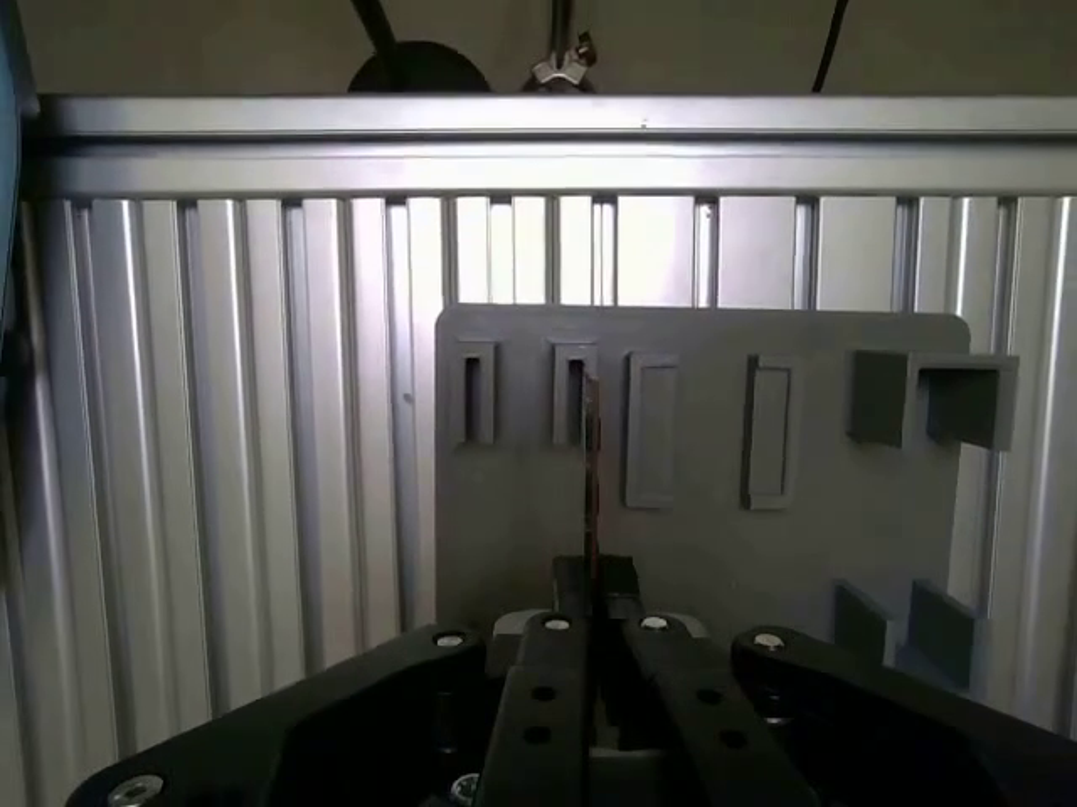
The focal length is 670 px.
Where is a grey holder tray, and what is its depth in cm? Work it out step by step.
Pixel: (779, 471)
Edges: (438, 477), (954, 490)
Apparent size = sqrt((954 - 438)^2 + (490 - 477)^2) = 516 px
Physical size ≈ 20.4 cm
Depth = focal length * physical size / apparent size = 670 * 20.4 / 516 = 26.5 cm
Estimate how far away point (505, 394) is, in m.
0.25
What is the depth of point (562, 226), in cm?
25.4
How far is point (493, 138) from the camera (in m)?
0.25
